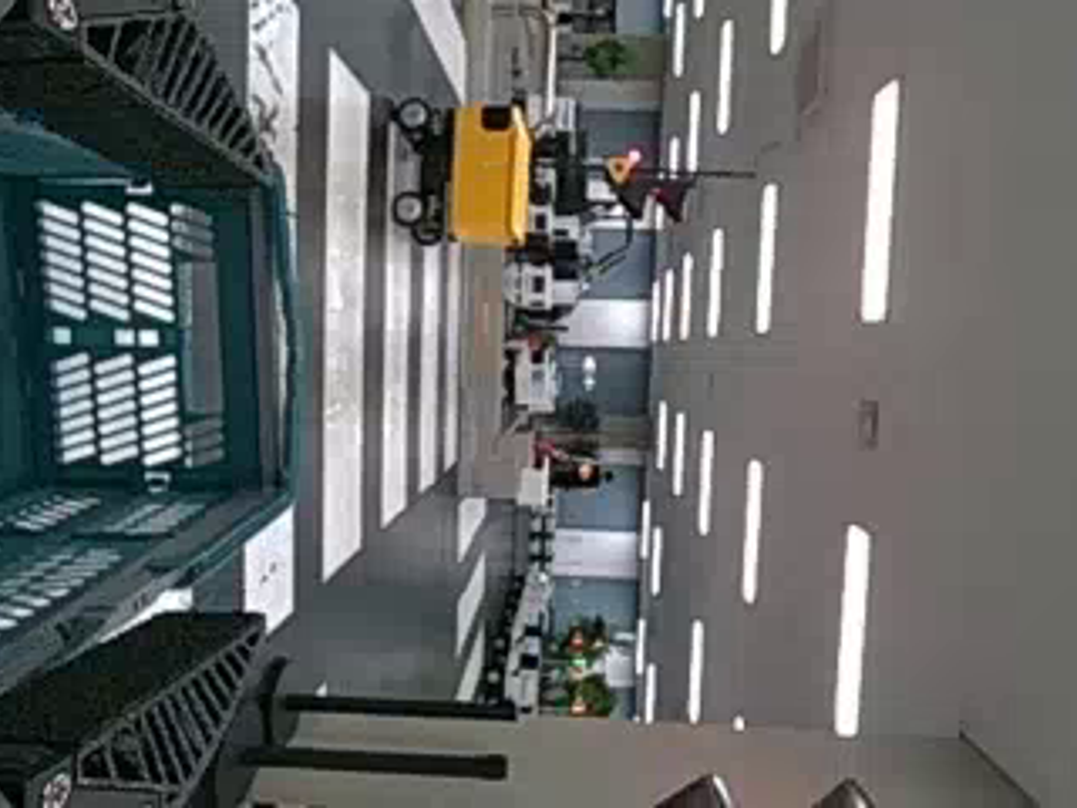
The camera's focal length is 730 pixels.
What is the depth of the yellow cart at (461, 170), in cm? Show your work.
Actual span ≈ 69.0 cm
Edge pixels: (459, 238), (464, 110)
Span in the image = √((464 − 459)² + (238 − 110)²) = 128 px
Depth = focal length × actual span / span in the image = 730 × 69.0 / 128 = 393.5 cm
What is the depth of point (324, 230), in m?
3.018
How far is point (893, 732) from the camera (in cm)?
352.9
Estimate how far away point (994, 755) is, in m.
2.711
